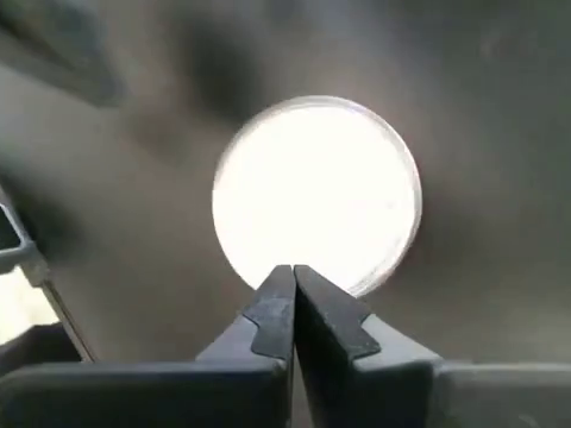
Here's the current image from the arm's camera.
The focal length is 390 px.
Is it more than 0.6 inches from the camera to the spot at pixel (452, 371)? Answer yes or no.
yes
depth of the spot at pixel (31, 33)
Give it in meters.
Roughly 0.136 meters.
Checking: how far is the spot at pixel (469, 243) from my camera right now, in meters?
It's roughly 0.180 meters from the lens.
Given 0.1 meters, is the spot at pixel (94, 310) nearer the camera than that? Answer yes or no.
no
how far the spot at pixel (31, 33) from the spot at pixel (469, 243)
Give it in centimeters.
Approximately 20.0 centimeters.
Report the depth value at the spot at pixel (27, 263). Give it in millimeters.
263 millimeters.
